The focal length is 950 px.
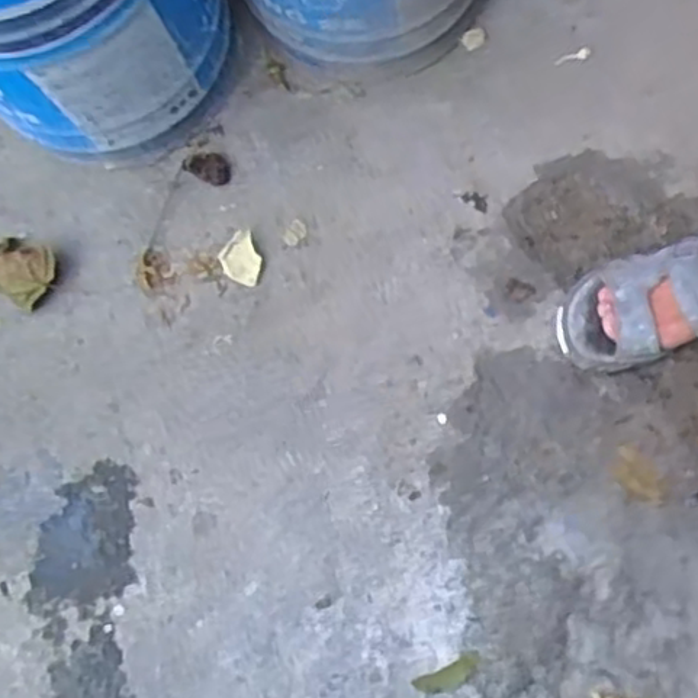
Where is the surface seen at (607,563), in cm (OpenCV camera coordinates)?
(25.2, 20.8, 91.9)

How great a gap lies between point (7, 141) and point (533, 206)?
22.93 inches

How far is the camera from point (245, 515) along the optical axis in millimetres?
963

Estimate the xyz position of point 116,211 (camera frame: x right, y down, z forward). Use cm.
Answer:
(-24.5, -14.9, 104.0)

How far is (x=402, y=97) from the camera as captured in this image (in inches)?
40.50

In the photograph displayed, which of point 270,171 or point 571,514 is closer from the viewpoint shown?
point 571,514

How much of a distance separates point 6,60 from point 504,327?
0.52 meters

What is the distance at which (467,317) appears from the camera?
0.97 m

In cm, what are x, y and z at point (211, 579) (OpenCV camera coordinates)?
(-13.0, 22.1, 95.6)

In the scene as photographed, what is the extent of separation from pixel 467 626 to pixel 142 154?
23.24 inches

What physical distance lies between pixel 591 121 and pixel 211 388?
1.620 feet

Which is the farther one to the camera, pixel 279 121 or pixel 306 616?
pixel 279 121

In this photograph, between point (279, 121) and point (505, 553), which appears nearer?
point (505, 553)

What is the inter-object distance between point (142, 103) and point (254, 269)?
0.651 feet

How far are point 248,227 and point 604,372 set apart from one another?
1.324ft

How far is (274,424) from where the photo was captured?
98.0 centimetres

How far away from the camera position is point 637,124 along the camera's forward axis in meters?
1.00

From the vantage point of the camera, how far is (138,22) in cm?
83.2

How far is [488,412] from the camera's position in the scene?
95.6 cm

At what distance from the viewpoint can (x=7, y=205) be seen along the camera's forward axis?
1.07 meters

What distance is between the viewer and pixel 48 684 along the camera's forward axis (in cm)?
95.7
